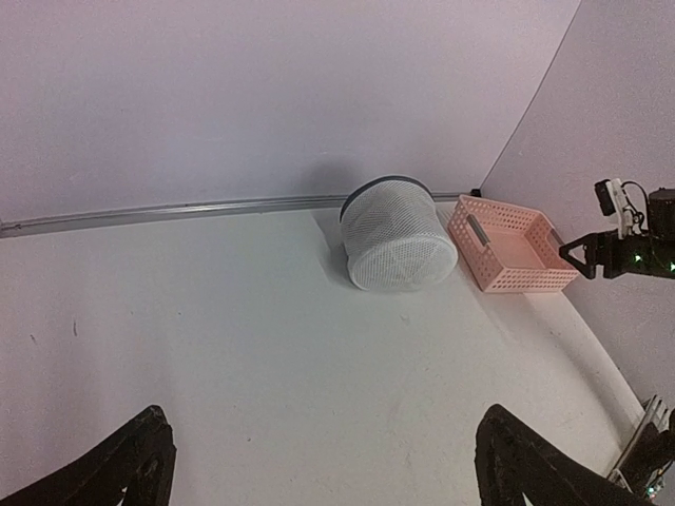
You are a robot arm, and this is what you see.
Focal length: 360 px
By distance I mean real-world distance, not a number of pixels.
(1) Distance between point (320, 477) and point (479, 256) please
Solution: I get 49.1 centimetres.
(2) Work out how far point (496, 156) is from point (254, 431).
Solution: Looks like 89.5 centimetres.
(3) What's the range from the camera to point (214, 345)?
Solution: Close to 42.7 centimetres.
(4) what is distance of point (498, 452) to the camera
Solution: Somewhere near 8.0 centimetres.
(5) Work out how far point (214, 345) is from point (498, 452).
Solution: Roughly 40.1 centimetres.
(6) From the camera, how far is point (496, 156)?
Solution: 90.5 centimetres or so.
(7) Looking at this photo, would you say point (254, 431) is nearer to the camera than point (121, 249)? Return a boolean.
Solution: True
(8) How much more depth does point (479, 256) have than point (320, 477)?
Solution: 31.1 centimetres, approximately.
